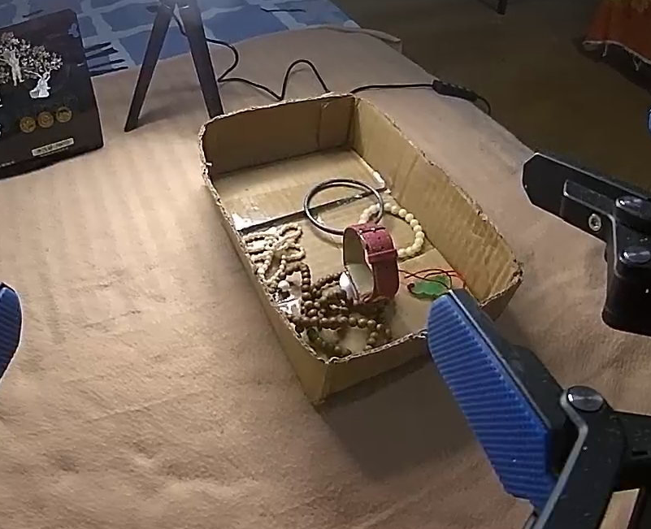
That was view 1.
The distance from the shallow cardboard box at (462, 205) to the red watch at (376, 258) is 105mm.
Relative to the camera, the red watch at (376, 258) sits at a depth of 331mm.
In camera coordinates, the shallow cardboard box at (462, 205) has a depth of 391mm.
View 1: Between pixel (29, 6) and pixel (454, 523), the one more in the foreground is pixel (454, 523).
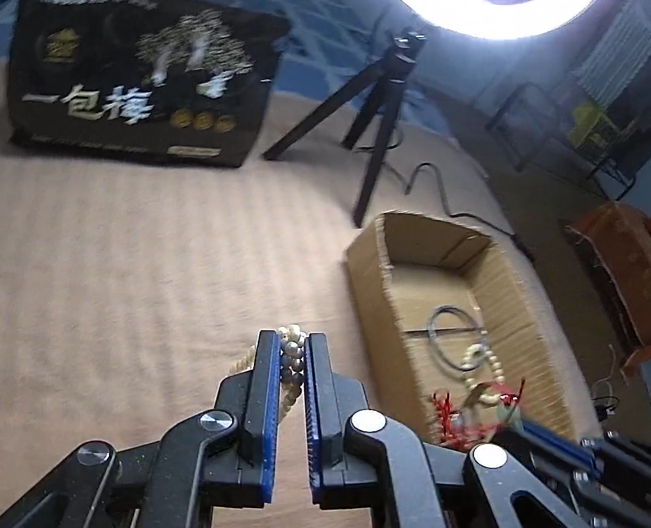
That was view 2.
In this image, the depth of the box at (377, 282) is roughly 297mm.
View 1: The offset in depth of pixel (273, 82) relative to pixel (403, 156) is 156mm.
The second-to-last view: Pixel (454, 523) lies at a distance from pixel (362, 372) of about 121mm.
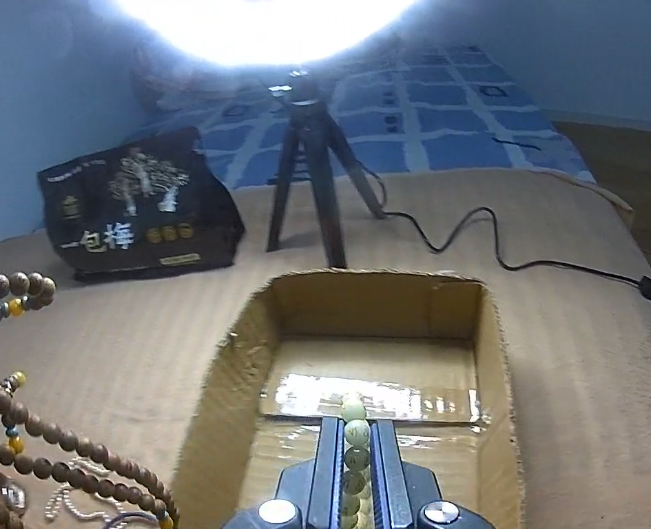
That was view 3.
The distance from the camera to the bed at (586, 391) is 260mm.
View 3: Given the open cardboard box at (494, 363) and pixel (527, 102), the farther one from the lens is pixel (527, 102).
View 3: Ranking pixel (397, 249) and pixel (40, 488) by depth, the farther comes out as pixel (397, 249).
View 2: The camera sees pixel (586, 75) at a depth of 1471mm.
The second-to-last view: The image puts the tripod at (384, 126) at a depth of 364mm.
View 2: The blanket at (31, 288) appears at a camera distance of 214mm.
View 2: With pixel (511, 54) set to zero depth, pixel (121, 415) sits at -1583mm.
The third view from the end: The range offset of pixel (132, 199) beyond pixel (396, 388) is 95mm.
